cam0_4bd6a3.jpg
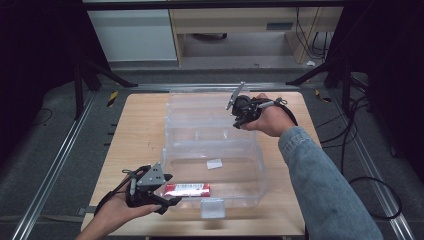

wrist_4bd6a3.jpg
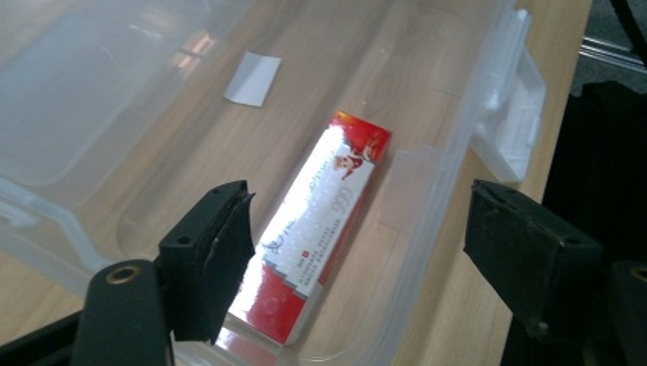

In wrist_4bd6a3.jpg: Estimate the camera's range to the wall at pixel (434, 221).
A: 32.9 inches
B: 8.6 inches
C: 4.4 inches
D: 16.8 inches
B
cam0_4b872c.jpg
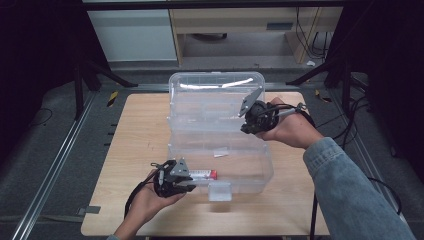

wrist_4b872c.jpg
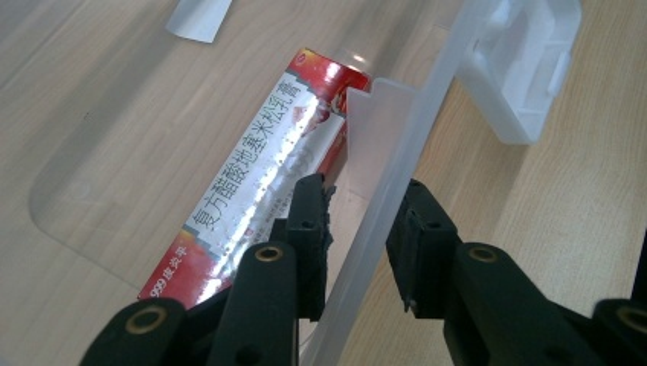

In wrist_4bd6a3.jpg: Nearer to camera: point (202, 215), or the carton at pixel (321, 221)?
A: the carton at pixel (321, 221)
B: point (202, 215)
B
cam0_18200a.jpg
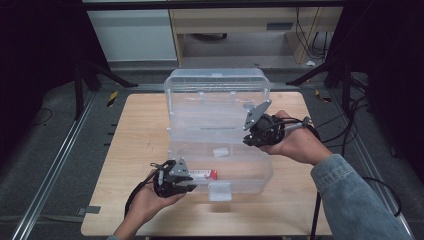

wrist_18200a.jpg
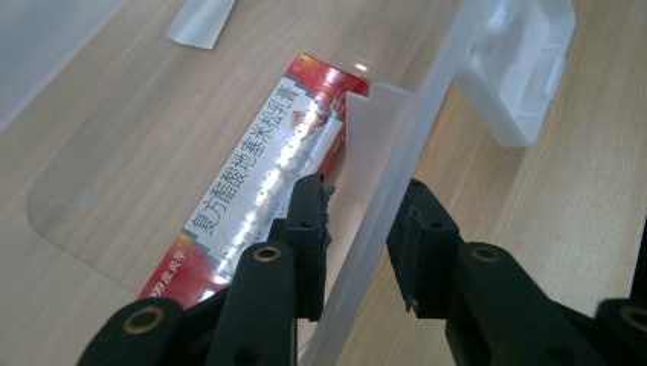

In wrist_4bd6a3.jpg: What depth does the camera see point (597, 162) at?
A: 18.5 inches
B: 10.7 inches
B
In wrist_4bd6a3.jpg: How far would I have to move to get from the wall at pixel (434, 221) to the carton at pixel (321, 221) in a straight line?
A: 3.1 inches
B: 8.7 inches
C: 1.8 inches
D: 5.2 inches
A
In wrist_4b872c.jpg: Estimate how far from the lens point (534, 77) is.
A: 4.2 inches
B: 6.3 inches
A
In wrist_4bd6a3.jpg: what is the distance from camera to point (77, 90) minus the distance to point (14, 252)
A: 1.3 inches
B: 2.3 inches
B
